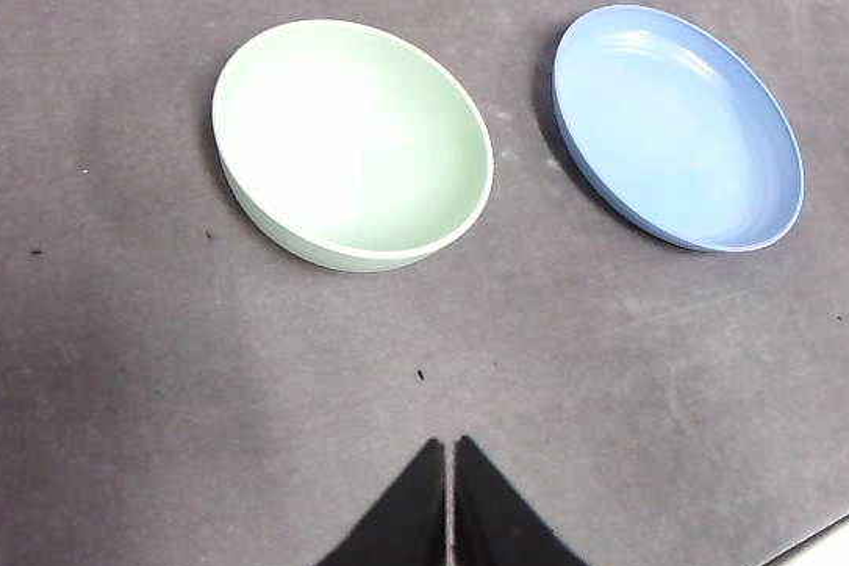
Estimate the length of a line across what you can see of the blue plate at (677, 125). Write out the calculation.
True size ≈ 20.0 cm
Edge pixels: (569, 26), (781, 238)
Apparent size = √((781 − 569)² + (238 − 26)²) = 300 px
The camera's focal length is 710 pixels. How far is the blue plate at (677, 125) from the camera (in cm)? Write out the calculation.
Distance from the camera = focal length × true size ÷ apparent size = 710 × 20.0 ÷ 300 = 47.3 cm
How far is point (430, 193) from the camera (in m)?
0.377
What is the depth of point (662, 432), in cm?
39.9
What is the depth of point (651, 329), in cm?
42.7
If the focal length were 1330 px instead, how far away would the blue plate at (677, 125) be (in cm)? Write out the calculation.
Distance from the camera = focal length × true size ÷ apparent size = 1330 × 20.0 ÷ 300 = 88.7 cm
